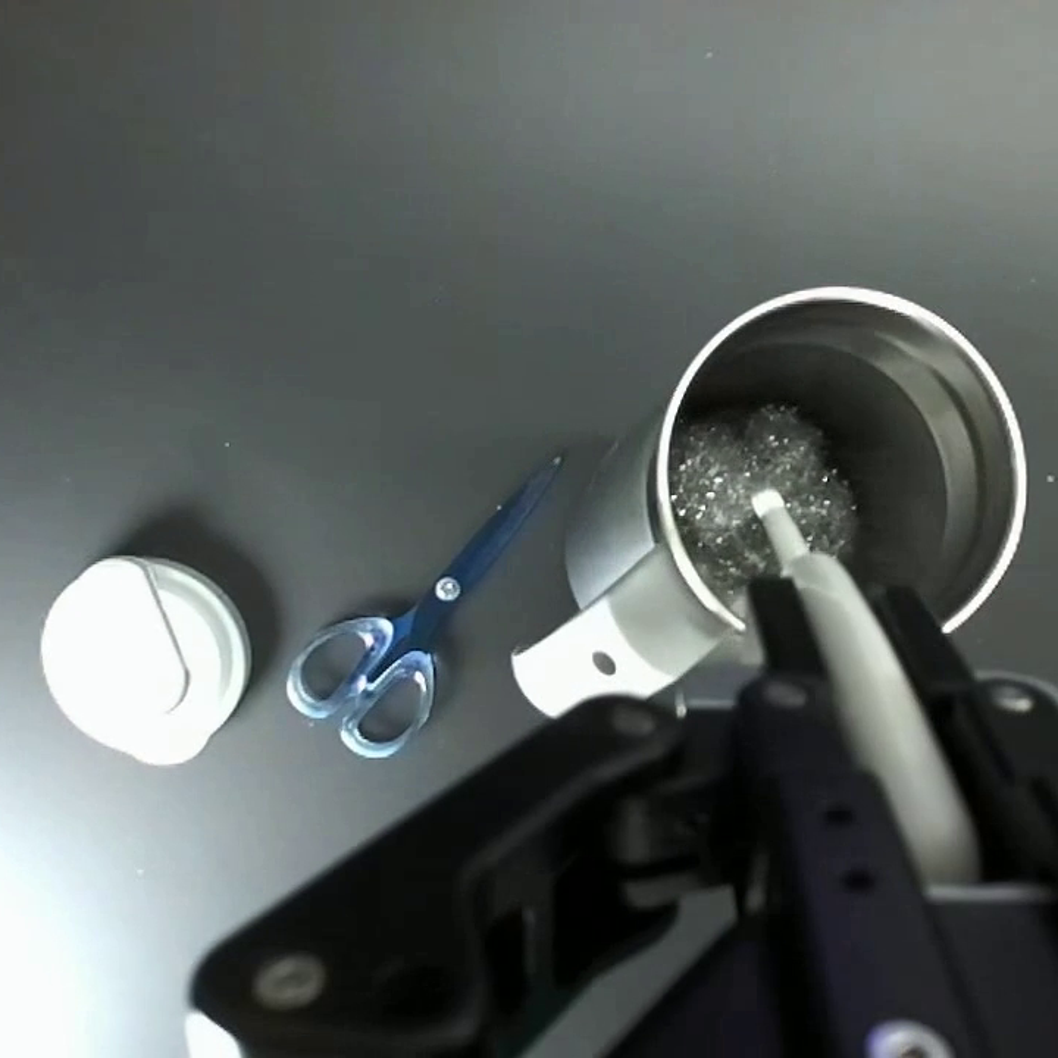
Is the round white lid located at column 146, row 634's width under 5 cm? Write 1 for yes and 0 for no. 0
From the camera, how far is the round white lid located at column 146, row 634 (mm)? 466 mm
